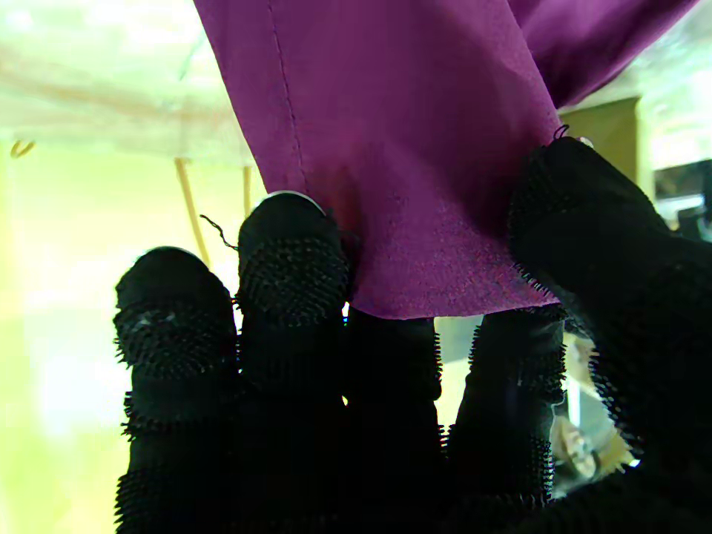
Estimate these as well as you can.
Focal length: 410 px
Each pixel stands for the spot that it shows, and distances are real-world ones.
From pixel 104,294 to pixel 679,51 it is sixty-six centimetres.
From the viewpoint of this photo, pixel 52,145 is fifty centimetres away.
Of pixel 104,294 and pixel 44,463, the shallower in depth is pixel 44,463.
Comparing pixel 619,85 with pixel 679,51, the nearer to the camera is pixel 679,51.
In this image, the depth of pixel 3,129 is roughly forty-one centimetres.
